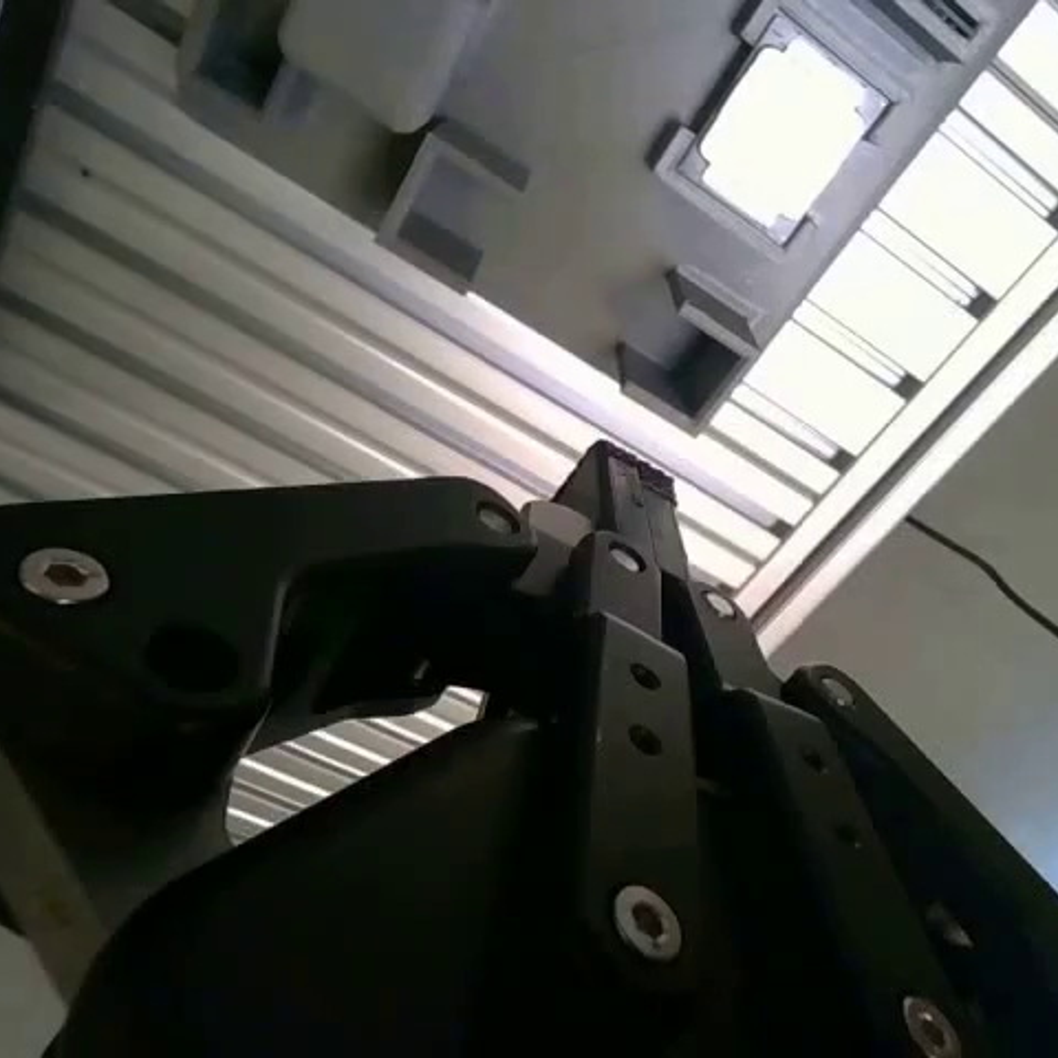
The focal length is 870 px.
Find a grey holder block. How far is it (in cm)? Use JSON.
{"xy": [441, 214], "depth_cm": 30.4}
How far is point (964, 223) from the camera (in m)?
0.314
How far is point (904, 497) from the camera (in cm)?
37.1
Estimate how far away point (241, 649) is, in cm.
7.2
